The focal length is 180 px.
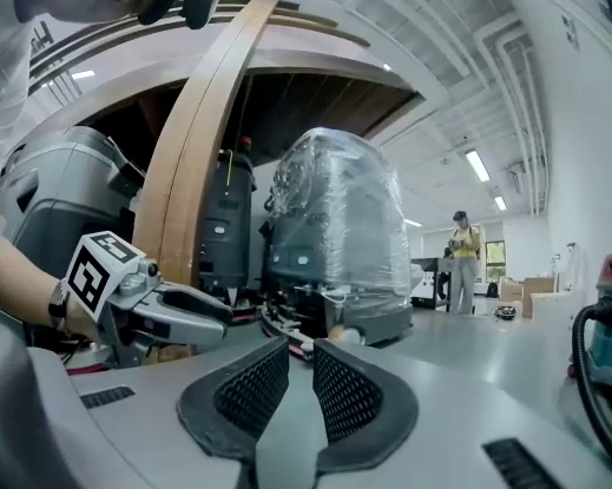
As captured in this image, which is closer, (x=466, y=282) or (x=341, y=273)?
(x=341, y=273)

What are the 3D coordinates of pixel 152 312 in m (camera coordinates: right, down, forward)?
(-0.155, 0.068, 0.139)

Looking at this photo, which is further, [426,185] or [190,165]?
[426,185]

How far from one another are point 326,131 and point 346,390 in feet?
3.110

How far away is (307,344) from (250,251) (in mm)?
1215

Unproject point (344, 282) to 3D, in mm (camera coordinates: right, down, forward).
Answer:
(152, 147, 676)

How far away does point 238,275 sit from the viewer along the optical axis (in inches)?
39.25

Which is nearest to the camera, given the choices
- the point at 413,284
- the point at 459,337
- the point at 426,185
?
the point at 459,337

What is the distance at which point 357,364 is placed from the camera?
74 mm

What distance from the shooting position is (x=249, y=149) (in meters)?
1.191

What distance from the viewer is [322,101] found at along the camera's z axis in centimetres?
129.2

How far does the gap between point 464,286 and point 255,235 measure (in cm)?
256.0

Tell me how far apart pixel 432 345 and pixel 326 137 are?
118.6 centimetres

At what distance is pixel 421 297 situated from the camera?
1.802 m

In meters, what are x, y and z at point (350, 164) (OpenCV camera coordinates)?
(0.206, -0.369, 0.772)

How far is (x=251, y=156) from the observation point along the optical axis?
1.730 meters

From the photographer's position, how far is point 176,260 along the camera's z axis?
0.356 metres

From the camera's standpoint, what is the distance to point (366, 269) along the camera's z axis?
28.23 inches

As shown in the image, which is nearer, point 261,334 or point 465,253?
point 261,334

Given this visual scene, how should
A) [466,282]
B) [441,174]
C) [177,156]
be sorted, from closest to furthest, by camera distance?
1. [177,156]
2. [466,282]
3. [441,174]

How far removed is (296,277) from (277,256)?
0.689ft

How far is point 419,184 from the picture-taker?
12.251 ft

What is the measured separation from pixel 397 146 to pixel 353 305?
2999 millimetres
